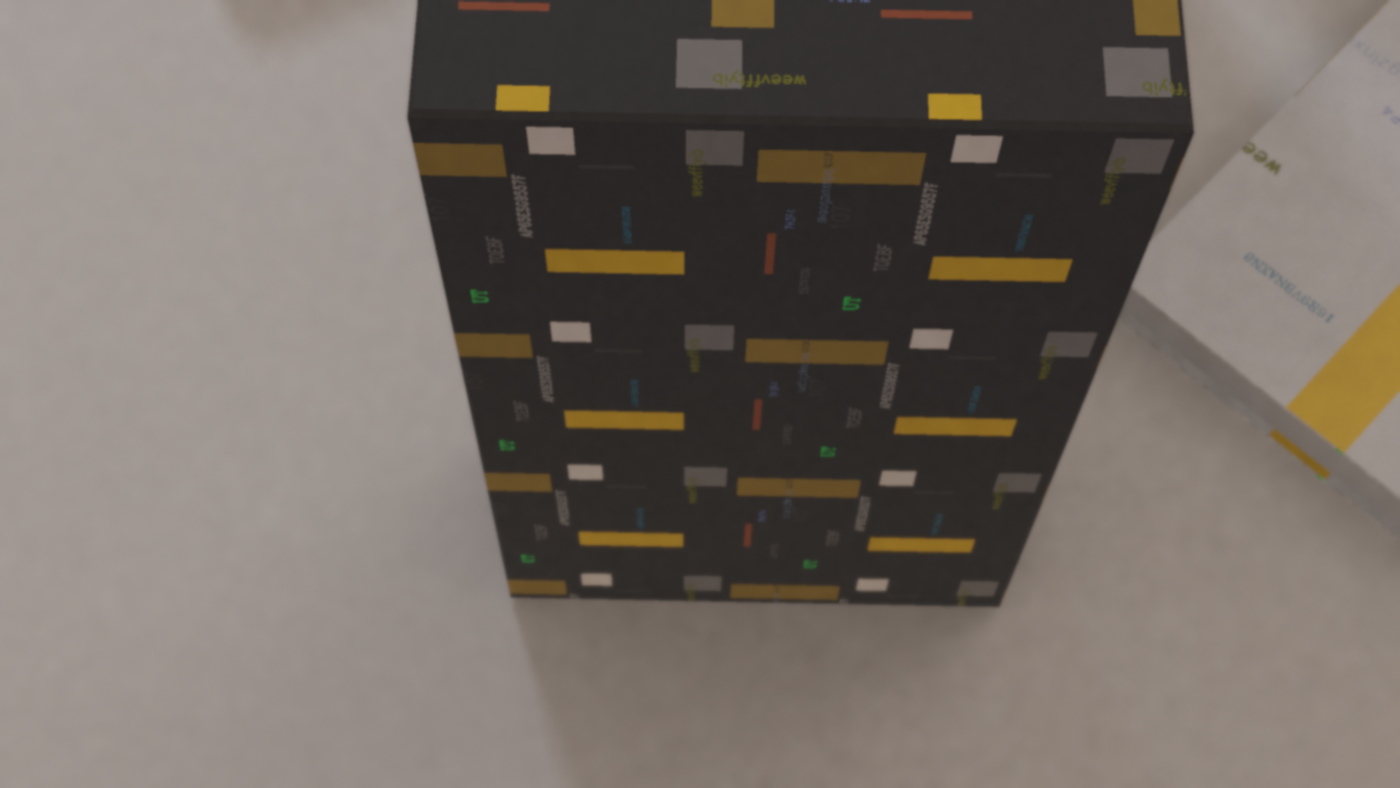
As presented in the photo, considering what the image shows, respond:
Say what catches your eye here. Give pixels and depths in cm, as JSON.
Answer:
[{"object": "box", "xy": [786, 277], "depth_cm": 28.9}]

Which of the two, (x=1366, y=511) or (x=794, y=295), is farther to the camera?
(x=1366, y=511)

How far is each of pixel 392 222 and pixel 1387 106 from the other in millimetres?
209

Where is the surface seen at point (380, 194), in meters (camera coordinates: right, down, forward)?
(-0.067, -0.042, 0.448)

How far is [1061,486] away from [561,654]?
104 mm

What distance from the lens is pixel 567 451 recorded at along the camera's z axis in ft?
1.13

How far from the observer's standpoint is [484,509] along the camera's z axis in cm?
41.8

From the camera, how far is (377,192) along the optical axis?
0.45 m

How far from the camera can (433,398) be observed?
1.405ft

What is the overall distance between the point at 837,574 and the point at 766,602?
0.068 ft

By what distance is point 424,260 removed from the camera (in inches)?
17.39

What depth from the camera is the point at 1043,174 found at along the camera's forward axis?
0.26 meters

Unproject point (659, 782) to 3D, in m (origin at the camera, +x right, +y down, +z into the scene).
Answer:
(-0.008, 0.072, 0.395)

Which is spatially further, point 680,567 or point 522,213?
point 680,567

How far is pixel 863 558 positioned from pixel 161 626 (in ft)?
0.44

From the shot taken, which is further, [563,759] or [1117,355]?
[1117,355]

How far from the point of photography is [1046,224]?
0.902 ft

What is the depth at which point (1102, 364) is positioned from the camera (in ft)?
1.42
